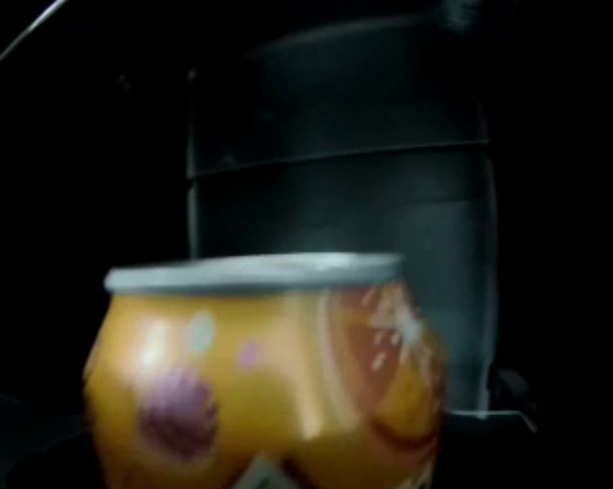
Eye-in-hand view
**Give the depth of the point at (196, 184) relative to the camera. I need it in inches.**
11.6in

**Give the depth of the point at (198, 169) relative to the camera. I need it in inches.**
11.5in

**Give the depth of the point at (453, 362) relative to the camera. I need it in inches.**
8.6in

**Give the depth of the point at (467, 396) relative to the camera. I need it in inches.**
8.4in

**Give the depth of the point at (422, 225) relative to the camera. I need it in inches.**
9.1in

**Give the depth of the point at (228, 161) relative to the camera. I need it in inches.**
11.1in

